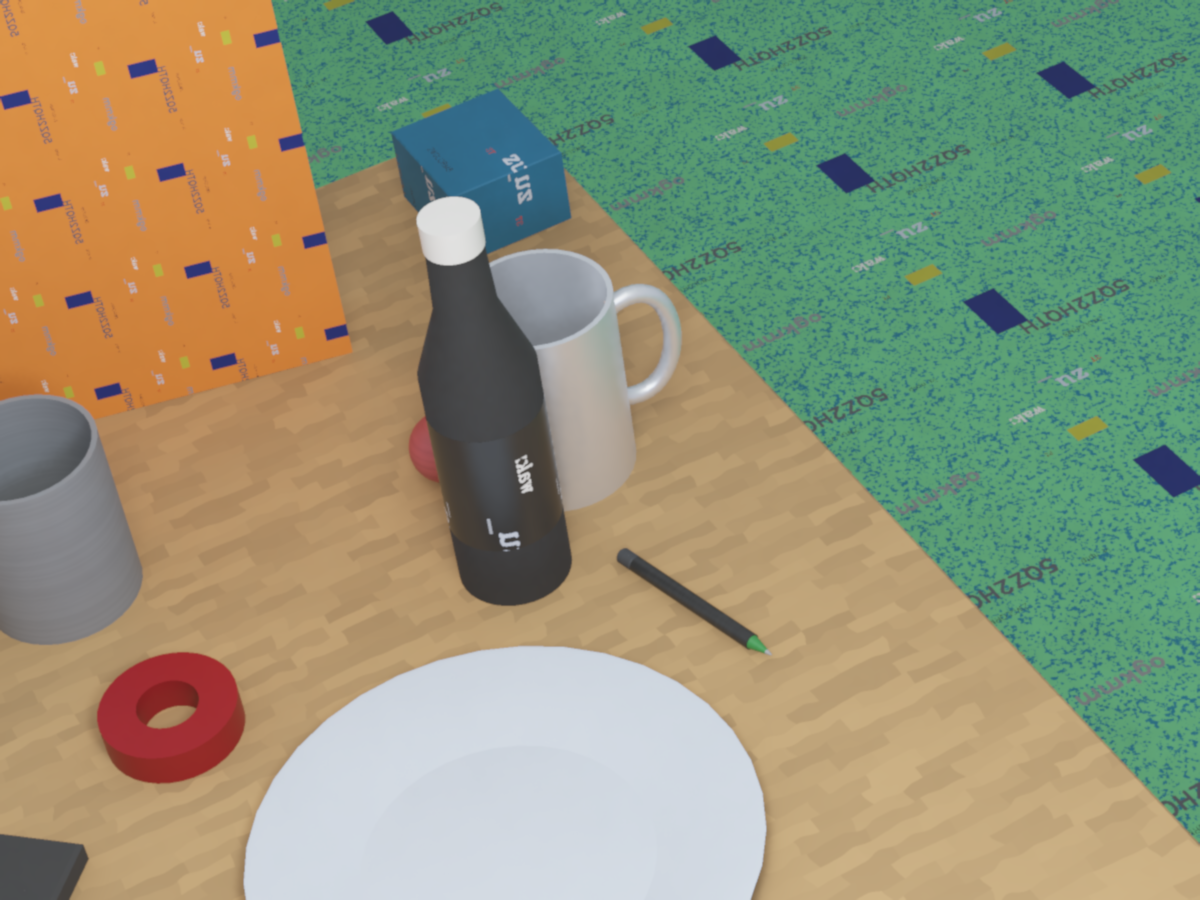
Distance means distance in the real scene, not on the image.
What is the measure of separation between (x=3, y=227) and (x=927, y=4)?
5.837 feet

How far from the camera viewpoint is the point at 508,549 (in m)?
1.36

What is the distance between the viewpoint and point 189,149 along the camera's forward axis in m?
1.44

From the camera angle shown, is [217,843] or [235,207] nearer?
[217,843]

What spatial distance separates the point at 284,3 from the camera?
10.474 ft

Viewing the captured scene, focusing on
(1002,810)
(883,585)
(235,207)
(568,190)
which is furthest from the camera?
(568,190)

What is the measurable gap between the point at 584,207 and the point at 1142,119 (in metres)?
1.34

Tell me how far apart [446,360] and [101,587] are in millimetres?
242

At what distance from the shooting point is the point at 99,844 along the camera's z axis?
1300 mm

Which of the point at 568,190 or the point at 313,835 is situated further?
the point at 568,190

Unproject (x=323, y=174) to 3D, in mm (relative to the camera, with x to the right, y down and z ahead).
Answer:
(-302, -301, 2926)

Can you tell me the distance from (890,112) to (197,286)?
151.7cm

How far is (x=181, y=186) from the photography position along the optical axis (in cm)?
145.2

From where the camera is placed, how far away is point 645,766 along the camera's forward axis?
1287 mm

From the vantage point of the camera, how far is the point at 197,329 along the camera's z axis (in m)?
1.52

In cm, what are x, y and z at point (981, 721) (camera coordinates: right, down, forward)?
(18.4, 13.1, 129.3)

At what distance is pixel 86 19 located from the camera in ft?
4.50
